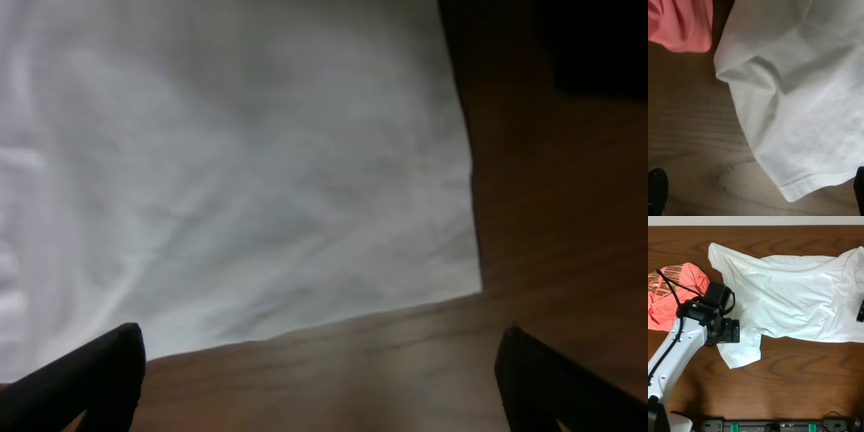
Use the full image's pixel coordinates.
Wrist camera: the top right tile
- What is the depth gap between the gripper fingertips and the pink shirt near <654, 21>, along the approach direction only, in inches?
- 3.4 inches
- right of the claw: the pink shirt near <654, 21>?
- no
